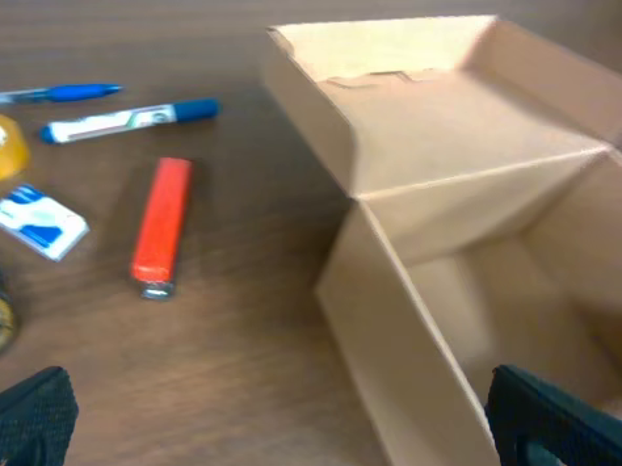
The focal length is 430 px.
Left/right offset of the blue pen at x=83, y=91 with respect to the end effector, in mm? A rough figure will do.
Left: 170 mm
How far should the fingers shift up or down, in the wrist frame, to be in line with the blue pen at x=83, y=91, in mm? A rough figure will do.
Up: 26 mm
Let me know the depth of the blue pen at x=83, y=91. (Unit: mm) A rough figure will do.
354 mm
